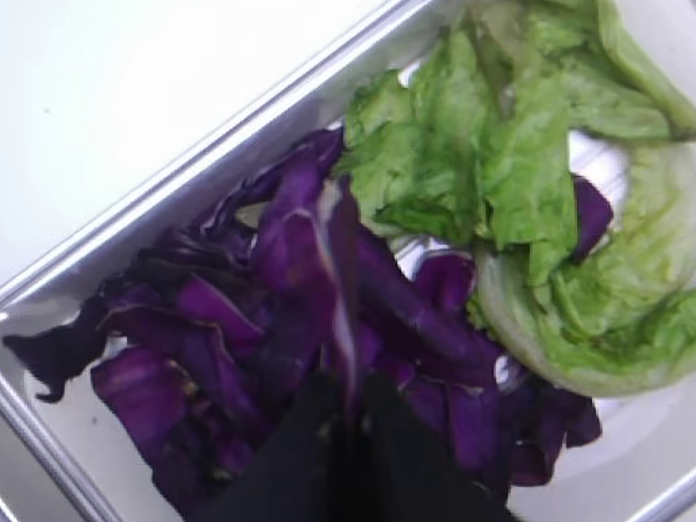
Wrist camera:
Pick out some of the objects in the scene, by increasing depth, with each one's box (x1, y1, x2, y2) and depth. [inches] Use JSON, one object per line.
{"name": "green lettuce leaf", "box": [478, 70, 577, 285], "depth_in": 6.7}
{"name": "green lettuce leaf", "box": [335, 122, 424, 237], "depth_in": 7.2}
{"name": "green lettuce leaf", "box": [346, 70, 414, 149], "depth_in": 7.3}

